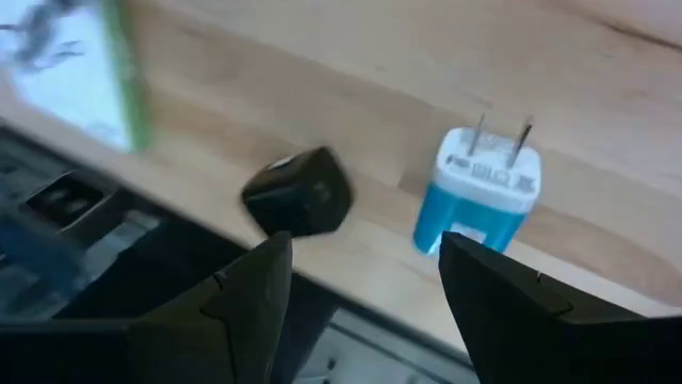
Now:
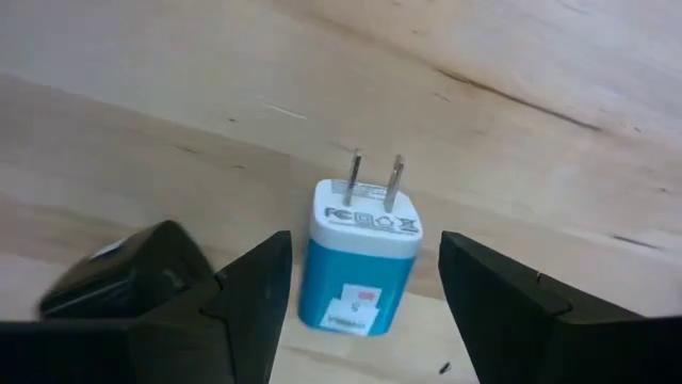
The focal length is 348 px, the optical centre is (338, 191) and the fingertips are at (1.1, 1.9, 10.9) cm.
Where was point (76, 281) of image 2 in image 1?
[260, 183]
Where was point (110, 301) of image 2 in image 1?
[280, 199]
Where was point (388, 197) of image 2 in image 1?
[513, 153]
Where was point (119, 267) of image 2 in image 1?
[288, 177]
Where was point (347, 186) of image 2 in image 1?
[473, 138]
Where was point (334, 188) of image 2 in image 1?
[463, 137]
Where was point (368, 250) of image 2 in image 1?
[480, 199]
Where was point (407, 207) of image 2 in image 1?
[531, 165]
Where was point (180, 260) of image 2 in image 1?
[330, 178]
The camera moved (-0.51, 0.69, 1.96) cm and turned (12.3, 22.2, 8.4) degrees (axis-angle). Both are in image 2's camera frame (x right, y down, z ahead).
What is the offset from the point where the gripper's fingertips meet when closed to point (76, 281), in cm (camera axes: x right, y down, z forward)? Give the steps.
In image 1: (260, 183)
Lens distortion: small, but there's too little parallax to triangulate reliably
Estimated depth ≈ 10.4 cm
Right of the camera ≈ -8.0 cm
Down from the camera ≈ 2.7 cm
From the fingertips = (right, down, depth) - fingertips = (-8.0, 2.7, 10.4) - (1.1, 1.9, 10.9) = (-9.1, 0.8, -0.5) cm
Between the fingers? no
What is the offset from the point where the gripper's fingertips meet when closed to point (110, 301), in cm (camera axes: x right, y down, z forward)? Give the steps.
In image 1: (280, 199)
Lens distortion: small, but there's too little parallax to triangulate reliably
Estimated depth ≈ 10.1 cm
Right of the camera = (x - centre x) × depth / focal length = (110 - 338) × 10.1 / 348 = -6.6 cm
Down from the camera = (y - centre y) × depth / focal length = (301 - 191) × 10.1 / 348 = 3.2 cm
From the fingertips = (right, down, depth) - fingertips = (-6.6, 3.2, 10.1) - (1.1, 1.9, 10.9) = (-7.7, 1.3, -0.8) cm
Between the fingers? no
